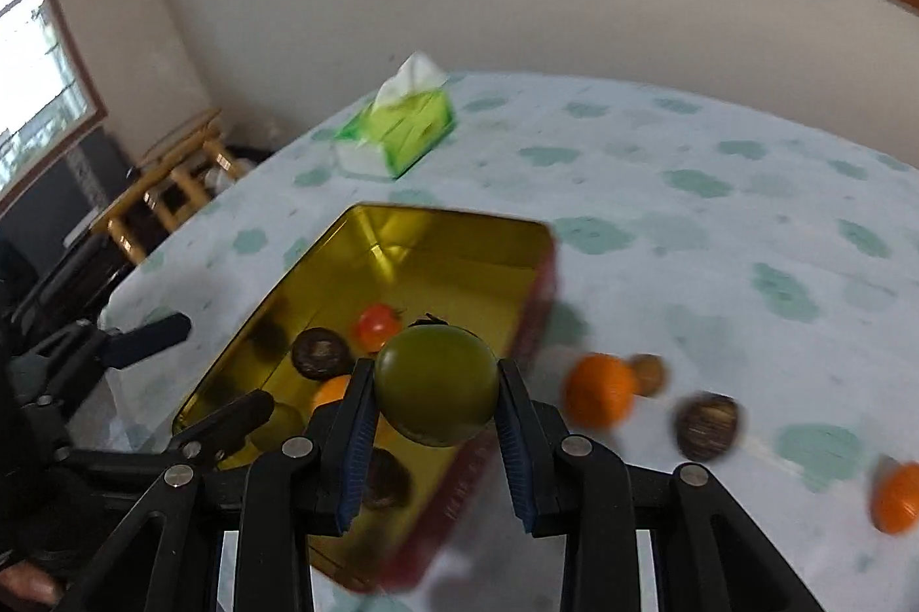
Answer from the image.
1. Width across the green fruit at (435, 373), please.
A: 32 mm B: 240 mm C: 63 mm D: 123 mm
A: 32 mm
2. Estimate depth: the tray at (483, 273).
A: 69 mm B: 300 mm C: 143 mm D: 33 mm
B: 300 mm
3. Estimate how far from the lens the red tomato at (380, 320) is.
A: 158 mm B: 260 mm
B: 260 mm
